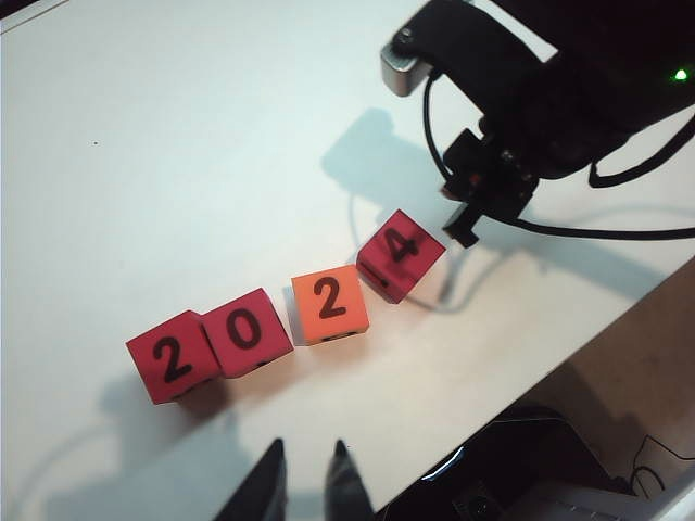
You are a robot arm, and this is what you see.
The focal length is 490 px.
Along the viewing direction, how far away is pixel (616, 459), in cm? 112.8
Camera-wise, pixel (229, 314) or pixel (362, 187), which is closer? pixel (229, 314)
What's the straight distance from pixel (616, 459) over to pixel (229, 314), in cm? 110.1
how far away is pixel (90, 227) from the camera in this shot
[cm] 43.5
